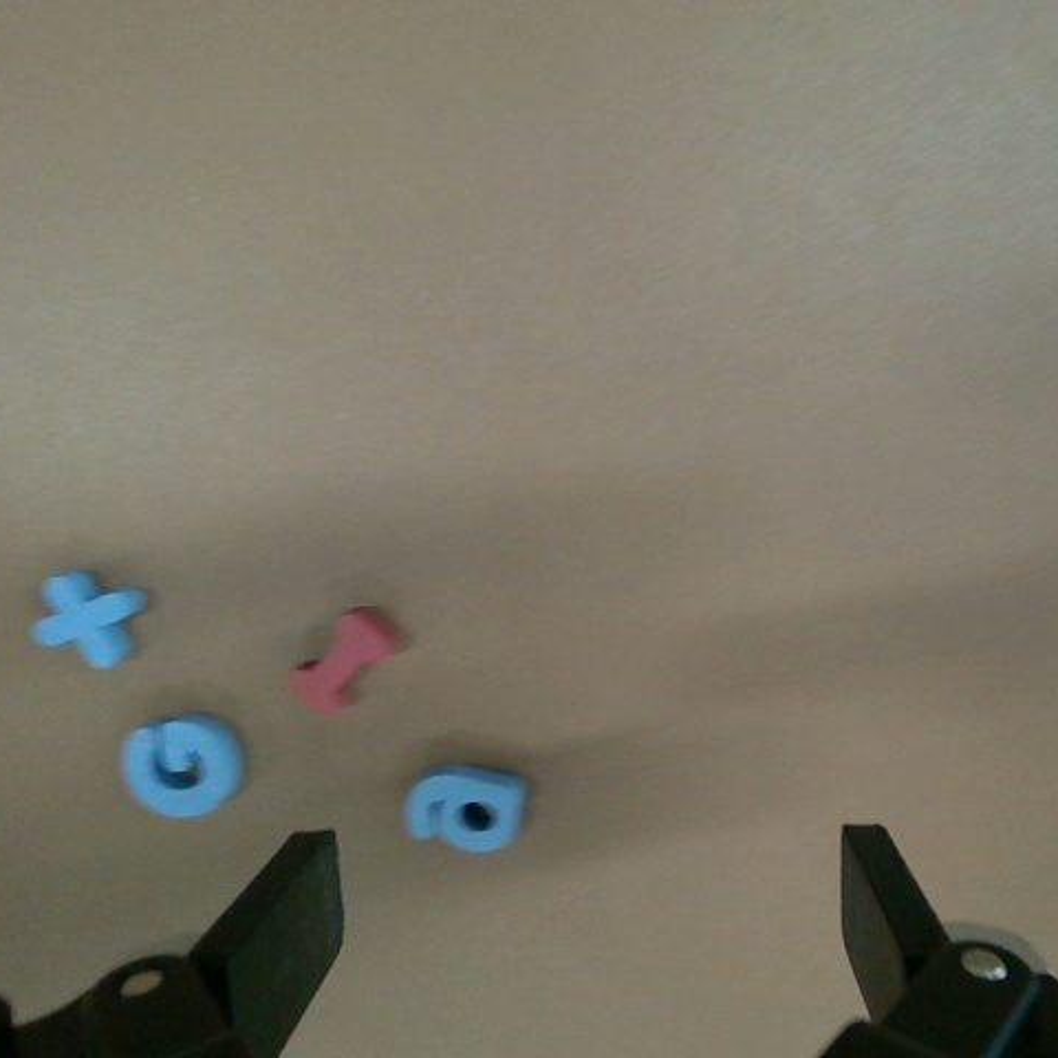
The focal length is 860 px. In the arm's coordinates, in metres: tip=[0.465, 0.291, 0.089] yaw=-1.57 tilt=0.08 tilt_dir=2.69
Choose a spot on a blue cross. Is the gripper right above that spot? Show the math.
Blue cross: pixel (84, 618)
Where the gripper would land: (618, 672)
Error right in the picture ≈ -0.155 m
Error up in the picture ≈ 0.020 m
Picture right, in the arm's axes = (cos(yaw), sin(yaw)) = (cos(-1.57), sin(-1.57)) = (0.001, -1.000)
Picture up, in the arm's axes = (-sin(yaw), cos(yaw)) = (1.000, 0.001)
Move = error right × picture right + error up × picture up = -0.155 × (0.001, -1.000) + 0.020 × (1.000, 0.001) = (0.020, 0.155) m
Target = tip + move = (0.465, 0.291) + (0.020, 0.155) = (0.485, 0.446) m
Distance to move = √(0.020² + 0.155²) = 0.156 m
Lined up (within 0.02 m)? 0.156 ≥ 0.02, so no
